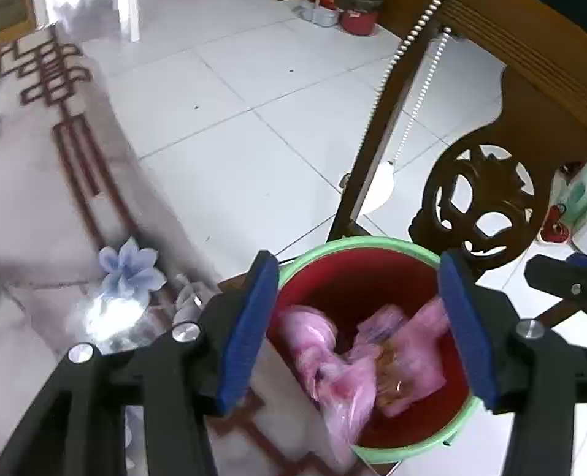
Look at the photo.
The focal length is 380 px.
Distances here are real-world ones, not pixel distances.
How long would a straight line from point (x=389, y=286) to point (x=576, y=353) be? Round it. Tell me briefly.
Going straight from point (x=389, y=286) to point (x=576, y=353) covers 41 cm.
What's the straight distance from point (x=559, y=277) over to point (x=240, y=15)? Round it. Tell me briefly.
The straight-line distance between point (x=559, y=277) and point (x=240, y=15) is 226 cm.
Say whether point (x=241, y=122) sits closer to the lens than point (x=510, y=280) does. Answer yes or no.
no
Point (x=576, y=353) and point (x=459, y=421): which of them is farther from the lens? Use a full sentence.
Of point (x=576, y=353) and point (x=459, y=421), the one sitting further away is point (x=459, y=421).
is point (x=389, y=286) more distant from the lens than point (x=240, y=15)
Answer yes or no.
no
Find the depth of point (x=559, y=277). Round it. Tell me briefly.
The range from the camera to point (x=559, y=277) is 15 cm.
